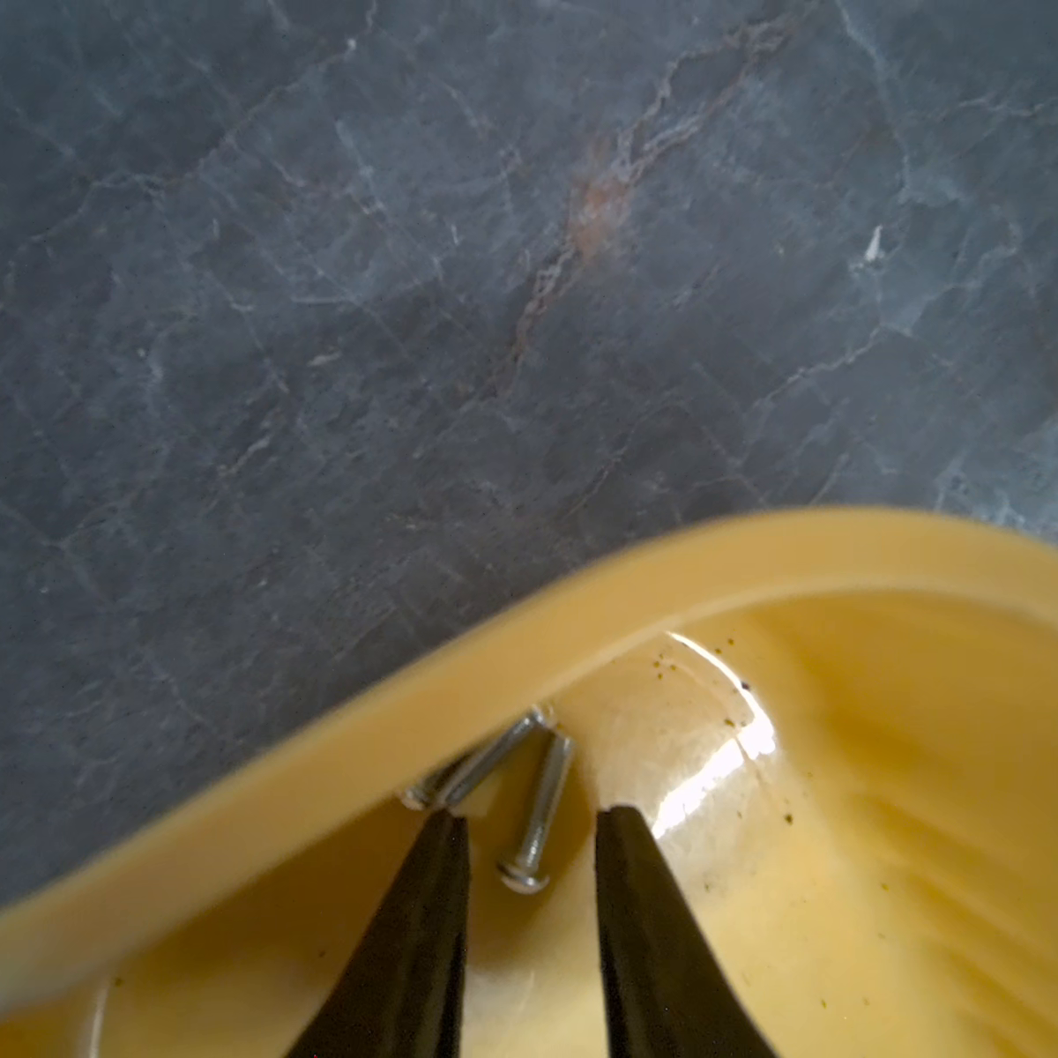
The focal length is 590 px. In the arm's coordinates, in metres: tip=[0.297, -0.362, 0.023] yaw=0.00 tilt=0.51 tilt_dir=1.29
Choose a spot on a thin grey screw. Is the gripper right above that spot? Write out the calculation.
Thin grey screw: pixel (517, 868)
Where the gripper would land: (514, 830)
Error right in the picture ~ 0.000 m
Error up in the picture ~ -0.006 m
Picture right, in the arm's axes = (cos(yaw), sin(yaw)) = (cos(0.00), sin(0.00)) = (1.000, 0.000)
Picture up, in the arm's axes = (-sin(yaw), cos(yaw)) = (0.000, 1.000)
Move = error right * picture right + error up * picture up = 0.000 * (1.000, 0.000) + (-0.006) * (0.000, 1.000) = (0.000, -0.006) m
New position = tip + move = (0.297, -0.362) + (0.000, -0.006) = (0.297, -0.368) m
Distance to move = sqrt(0.000**2 + (-0.006)**2) = 0.006 m
Lined up (within 0.02 m)? 0.006 < 0.02, so yes
